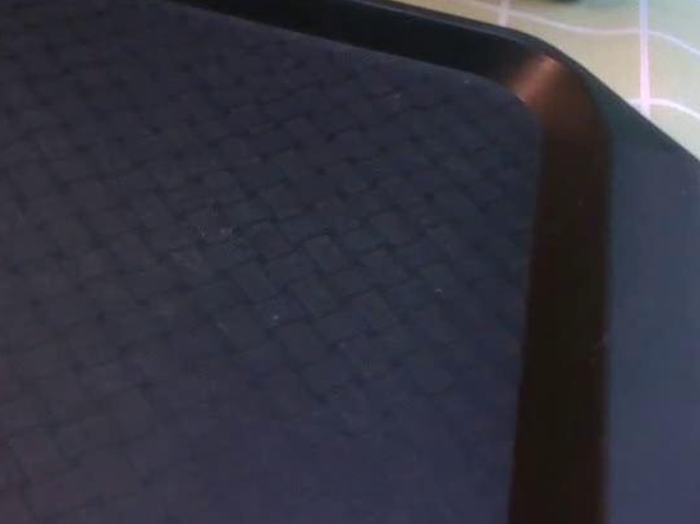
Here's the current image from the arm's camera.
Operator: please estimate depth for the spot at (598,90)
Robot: 32.3 cm.
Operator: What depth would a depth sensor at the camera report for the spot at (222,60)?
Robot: 33.9 cm.
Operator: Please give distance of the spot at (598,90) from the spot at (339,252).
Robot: 9.3 cm.
